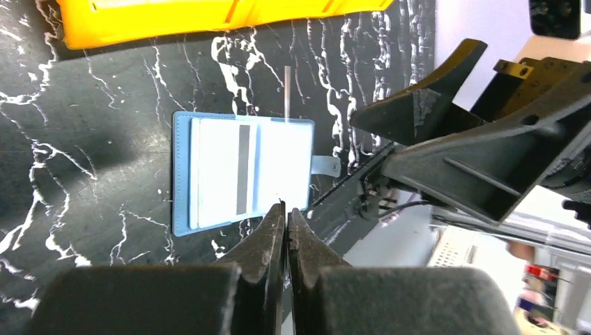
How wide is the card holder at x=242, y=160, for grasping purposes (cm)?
~10.0 centimeters
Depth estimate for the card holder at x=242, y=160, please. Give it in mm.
~281 millimeters
